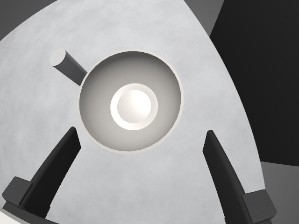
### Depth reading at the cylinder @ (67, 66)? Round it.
16 centimetres

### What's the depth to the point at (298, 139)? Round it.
32 centimetres

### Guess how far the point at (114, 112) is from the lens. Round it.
20 centimetres

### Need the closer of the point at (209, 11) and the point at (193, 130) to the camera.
the point at (193, 130)

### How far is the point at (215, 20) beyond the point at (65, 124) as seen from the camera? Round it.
79 centimetres

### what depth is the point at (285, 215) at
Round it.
66 centimetres

